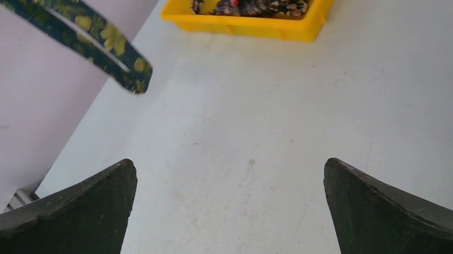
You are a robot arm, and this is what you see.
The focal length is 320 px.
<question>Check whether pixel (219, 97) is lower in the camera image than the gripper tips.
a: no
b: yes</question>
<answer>a: no</answer>
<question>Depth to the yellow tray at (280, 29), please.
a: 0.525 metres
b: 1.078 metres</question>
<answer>a: 0.525 metres</answer>
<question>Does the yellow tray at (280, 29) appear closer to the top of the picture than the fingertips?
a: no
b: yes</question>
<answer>b: yes</answer>
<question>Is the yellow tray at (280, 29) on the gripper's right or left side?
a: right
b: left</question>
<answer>a: right</answer>
